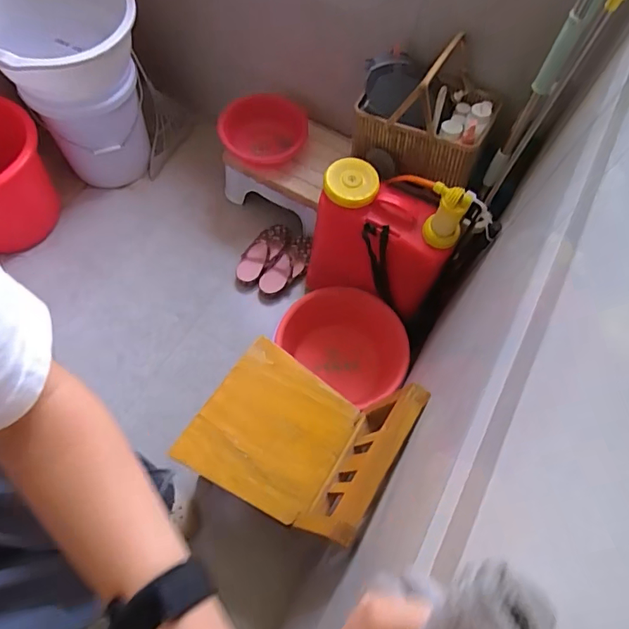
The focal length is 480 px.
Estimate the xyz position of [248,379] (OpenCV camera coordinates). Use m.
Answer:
(-0.135, 0.132, 0.975)

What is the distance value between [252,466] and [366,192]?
2.106 feet

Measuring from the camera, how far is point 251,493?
932mm

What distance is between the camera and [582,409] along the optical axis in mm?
1032

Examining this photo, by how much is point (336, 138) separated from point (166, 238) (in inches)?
24.50

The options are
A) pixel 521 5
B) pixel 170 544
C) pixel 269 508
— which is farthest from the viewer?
pixel 521 5

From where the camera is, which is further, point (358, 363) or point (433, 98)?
point (358, 363)

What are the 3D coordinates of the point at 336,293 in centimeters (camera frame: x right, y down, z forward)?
(6.0, -5.7, 131.2)

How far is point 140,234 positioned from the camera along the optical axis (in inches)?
60.84

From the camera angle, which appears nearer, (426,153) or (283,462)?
(283,462)

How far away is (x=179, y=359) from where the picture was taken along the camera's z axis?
1.348 meters

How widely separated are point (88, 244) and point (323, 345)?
0.806m

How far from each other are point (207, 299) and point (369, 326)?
50.0cm

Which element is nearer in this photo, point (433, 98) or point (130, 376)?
point (433, 98)

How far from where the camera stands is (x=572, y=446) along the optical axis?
40.27 inches

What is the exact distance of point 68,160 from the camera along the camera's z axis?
4.867ft

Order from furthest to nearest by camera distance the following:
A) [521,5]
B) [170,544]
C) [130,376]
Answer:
[130,376], [521,5], [170,544]

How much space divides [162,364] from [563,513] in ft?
3.412

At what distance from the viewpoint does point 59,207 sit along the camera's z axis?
1.627 meters

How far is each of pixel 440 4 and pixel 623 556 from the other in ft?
4.089

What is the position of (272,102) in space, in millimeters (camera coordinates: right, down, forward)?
(-120, -606, 1374)

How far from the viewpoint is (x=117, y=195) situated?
1.584 meters

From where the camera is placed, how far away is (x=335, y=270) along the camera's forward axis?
1281mm
